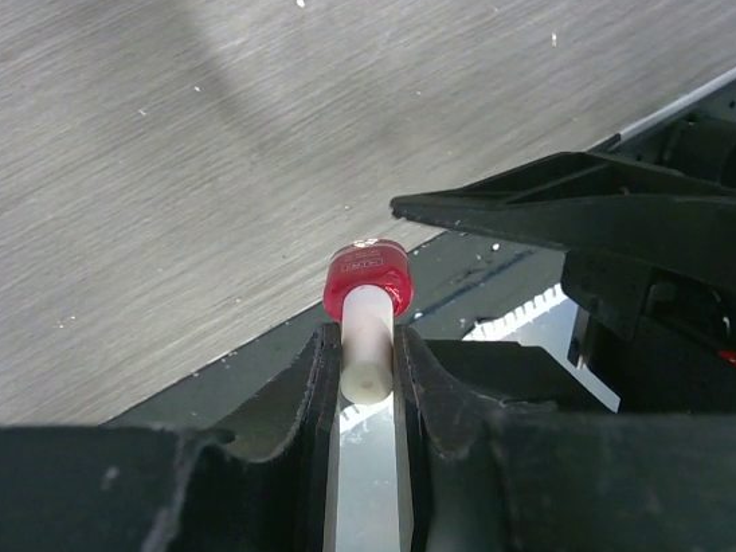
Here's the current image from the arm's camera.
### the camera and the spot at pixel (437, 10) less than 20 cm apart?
Nope

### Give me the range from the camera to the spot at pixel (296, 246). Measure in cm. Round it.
Around 38 cm.

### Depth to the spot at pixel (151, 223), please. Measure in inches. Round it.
It's roughly 13 in from the lens.

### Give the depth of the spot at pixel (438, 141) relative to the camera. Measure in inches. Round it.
15 in or so.

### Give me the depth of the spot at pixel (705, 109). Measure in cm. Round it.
The depth is 43 cm.

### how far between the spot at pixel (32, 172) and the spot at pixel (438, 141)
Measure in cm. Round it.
Just about 26 cm.

